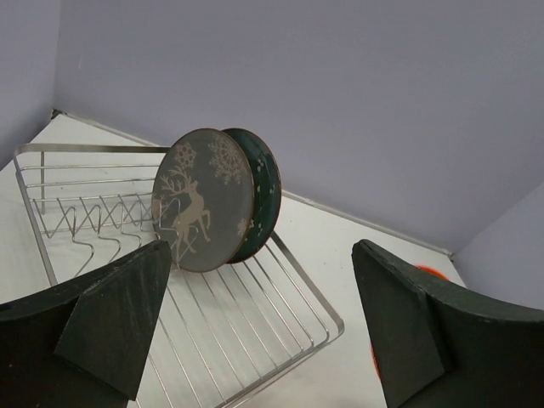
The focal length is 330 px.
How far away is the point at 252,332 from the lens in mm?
494

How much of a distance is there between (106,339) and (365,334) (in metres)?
0.60

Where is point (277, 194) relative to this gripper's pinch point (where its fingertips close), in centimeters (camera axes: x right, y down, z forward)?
(1.0, -3.6, 31.3)

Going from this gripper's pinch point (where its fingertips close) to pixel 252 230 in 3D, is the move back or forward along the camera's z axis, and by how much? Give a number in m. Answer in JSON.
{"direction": "forward", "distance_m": 0.316}

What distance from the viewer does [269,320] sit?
53.3 centimetres

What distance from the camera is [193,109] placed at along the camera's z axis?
71.6 centimetres

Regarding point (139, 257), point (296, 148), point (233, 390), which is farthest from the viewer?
point (296, 148)

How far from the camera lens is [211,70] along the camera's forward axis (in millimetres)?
663

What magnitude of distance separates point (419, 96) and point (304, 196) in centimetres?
36.1

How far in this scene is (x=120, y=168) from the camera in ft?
2.06

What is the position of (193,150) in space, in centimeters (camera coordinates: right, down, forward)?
(-12.5, -9.0, 51.1)

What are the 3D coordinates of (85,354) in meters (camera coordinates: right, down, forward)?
(-0.048, 0.037, 0.083)

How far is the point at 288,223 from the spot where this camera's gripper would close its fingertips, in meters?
0.61

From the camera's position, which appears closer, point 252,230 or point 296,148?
point 252,230

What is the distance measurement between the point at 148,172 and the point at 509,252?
96.5cm

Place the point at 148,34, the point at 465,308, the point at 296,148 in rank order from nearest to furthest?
the point at 465,308 → the point at 148,34 → the point at 296,148

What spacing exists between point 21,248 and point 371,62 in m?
0.67

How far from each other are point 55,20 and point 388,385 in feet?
2.44

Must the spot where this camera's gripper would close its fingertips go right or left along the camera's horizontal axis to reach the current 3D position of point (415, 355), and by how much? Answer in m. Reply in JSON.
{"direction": "right", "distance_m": 0.043}

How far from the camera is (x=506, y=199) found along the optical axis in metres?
0.93

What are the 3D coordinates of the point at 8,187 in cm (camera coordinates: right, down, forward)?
(-39.5, -3.2, 48.8)

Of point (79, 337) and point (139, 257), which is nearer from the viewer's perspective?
point (79, 337)

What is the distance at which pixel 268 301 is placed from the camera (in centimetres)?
56.1

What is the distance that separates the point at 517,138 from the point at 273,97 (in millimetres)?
606

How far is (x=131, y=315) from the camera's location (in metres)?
0.11

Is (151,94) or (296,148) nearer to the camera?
(151,94)

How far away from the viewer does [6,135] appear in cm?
54.4
